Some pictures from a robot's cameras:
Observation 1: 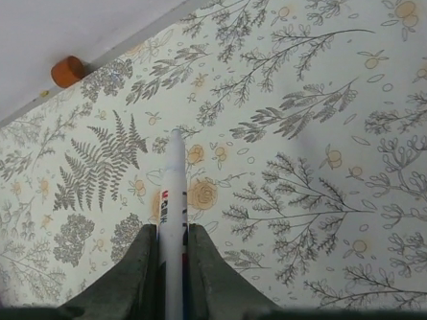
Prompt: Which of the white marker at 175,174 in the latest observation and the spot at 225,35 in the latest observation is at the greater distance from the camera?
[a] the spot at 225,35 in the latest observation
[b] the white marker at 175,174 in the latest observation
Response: [a] the spot at 225,35 in the latest observation

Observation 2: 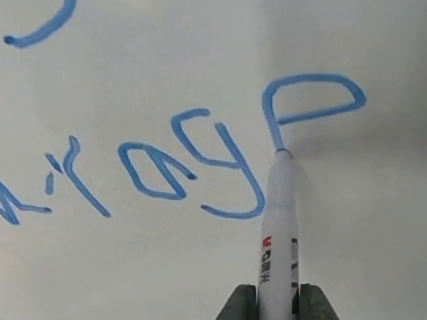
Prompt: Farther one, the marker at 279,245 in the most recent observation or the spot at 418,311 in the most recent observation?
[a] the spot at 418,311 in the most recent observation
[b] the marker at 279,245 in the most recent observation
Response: [a] the spot at 418,311 in the most recent observation

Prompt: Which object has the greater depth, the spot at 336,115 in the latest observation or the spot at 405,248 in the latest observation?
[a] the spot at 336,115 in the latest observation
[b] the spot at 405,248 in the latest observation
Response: [b] the spot at 405,248 in the latest observation

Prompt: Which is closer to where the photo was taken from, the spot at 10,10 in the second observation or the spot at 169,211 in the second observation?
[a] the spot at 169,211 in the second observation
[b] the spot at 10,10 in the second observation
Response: [b] the spot at 10,10 in the second observation

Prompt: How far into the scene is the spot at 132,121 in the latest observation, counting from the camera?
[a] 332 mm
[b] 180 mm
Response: [b] 180 mm

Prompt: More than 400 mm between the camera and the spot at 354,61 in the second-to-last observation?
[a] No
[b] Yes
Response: [a] No

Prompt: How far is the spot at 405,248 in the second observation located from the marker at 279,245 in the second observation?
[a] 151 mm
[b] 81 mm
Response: [b] 81 mm

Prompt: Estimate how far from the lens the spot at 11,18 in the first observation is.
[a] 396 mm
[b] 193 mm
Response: [a] 396 mm

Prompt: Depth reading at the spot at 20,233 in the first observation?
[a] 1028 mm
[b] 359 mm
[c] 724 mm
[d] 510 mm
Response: [d] 510 mm

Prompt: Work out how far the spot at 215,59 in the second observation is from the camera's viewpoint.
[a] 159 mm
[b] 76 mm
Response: [a] 159 mm

